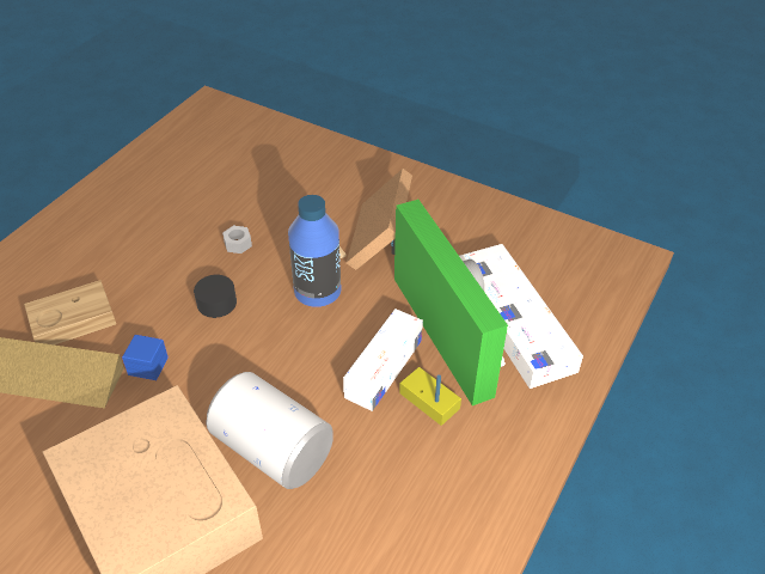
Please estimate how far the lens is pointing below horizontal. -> 46°
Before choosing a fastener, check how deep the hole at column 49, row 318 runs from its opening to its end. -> 0.5 cm
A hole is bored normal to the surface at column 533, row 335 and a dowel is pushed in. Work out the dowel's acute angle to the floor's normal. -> 0°
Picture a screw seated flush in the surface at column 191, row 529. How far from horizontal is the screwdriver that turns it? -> 90°
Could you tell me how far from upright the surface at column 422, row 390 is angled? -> 87°
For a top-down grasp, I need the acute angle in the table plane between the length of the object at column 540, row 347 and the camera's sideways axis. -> 68°
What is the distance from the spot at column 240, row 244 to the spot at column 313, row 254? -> 15.4 cm
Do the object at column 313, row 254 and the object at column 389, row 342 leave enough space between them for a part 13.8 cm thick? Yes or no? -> no
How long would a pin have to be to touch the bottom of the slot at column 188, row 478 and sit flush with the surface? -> 0.3 cm
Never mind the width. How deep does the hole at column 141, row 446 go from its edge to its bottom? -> 0.4 cm
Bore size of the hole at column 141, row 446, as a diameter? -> 1.6 cm
